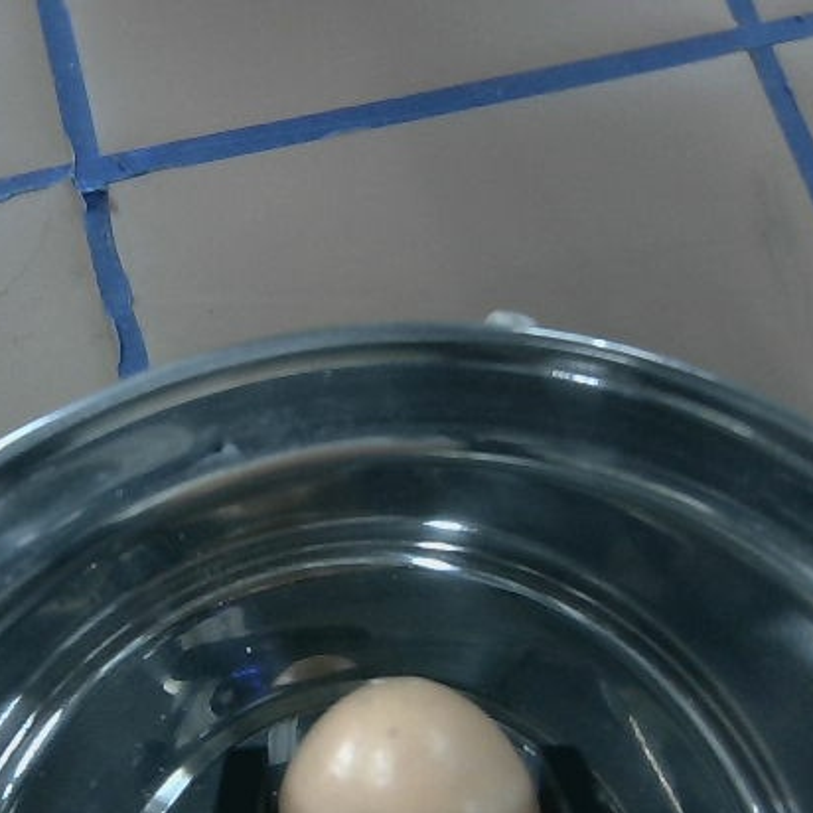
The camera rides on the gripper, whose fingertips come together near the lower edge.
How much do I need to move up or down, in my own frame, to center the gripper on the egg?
I'd say 13 millimeters up.
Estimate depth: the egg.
Roughly 133 millimeters from the viewpoint.
